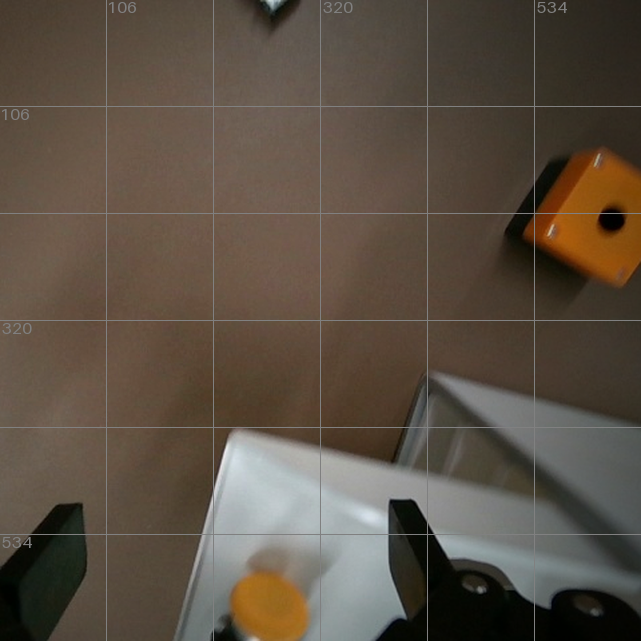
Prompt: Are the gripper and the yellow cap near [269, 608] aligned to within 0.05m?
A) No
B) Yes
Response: A

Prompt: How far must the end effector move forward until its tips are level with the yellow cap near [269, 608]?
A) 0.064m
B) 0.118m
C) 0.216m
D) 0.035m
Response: A

